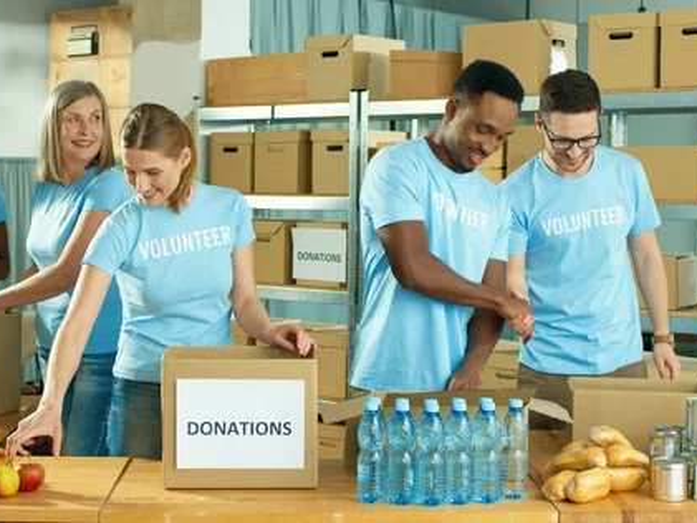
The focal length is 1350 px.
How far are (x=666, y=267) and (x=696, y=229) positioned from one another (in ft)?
21.6

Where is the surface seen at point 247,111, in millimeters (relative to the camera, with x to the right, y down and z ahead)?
(-466, -692, 6240)

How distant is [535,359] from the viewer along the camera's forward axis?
12.2 feet

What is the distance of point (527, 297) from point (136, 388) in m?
1.13

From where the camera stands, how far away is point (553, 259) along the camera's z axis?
3.69 meters

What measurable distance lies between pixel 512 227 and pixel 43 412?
1404 mm

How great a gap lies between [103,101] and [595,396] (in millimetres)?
1526

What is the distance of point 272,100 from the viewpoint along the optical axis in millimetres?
6213

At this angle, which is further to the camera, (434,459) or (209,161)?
(209,161)

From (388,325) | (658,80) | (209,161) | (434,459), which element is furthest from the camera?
(209,161)

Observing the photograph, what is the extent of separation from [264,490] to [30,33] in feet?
23.2

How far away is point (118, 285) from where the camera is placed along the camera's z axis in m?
3.54

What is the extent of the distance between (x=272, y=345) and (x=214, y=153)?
128 inches

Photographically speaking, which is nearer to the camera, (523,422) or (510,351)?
(523,422)

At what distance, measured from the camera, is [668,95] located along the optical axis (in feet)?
16.5

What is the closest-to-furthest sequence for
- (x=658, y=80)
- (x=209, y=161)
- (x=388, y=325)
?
(x=388, y=325)
(x=658, y=80)
(x=209, y=161)

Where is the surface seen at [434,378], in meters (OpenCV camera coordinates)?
(0.21, 0.29, 3.34)

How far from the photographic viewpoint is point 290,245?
20.1 feet

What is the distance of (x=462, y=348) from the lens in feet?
11.1

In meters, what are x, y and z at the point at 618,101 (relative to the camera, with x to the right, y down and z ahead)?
(1.01, -0.60, 5.14)

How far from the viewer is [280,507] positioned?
8.95 feet

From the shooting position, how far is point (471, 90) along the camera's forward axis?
327cm
